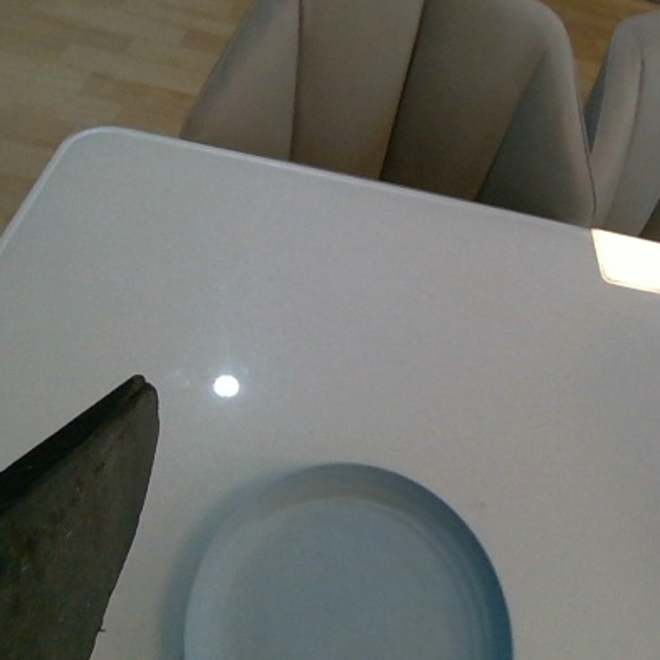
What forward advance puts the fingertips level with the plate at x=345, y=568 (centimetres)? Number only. 20.0
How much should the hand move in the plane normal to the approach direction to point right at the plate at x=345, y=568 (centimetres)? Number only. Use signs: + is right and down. -2.4, 31.7
